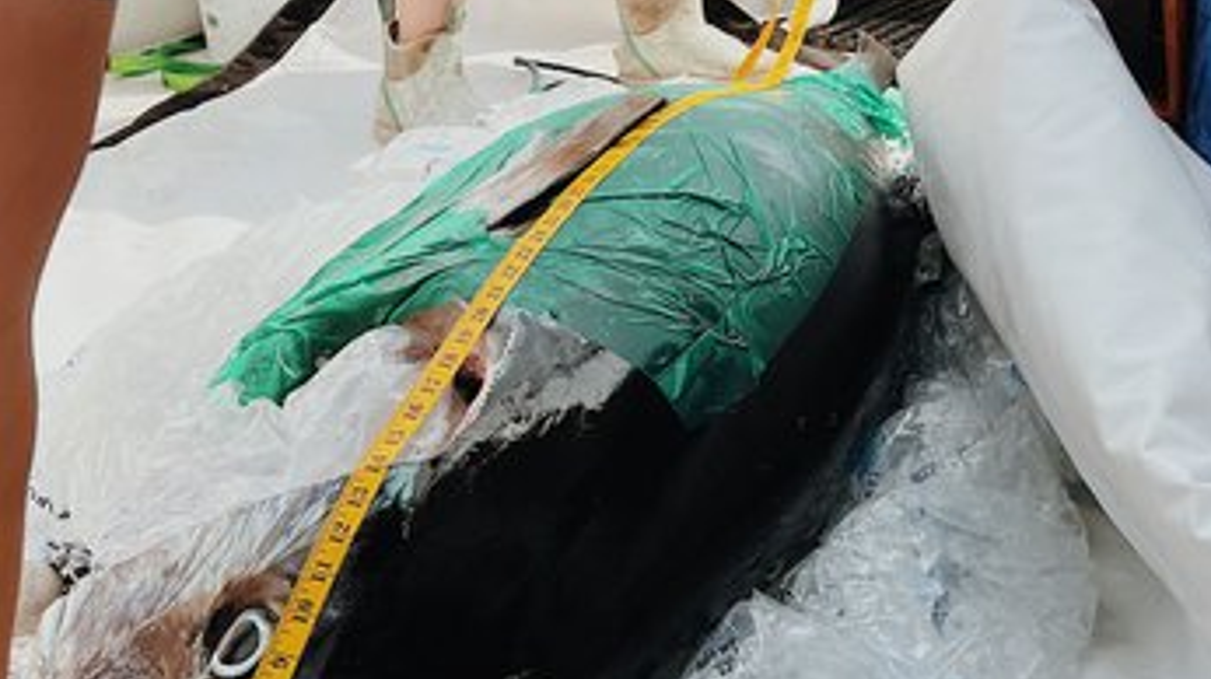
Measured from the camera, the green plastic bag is 1.81 metres away.
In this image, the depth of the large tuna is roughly 1.57 metres.
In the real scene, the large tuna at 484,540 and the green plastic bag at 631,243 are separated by 0.33 metres, point to point.
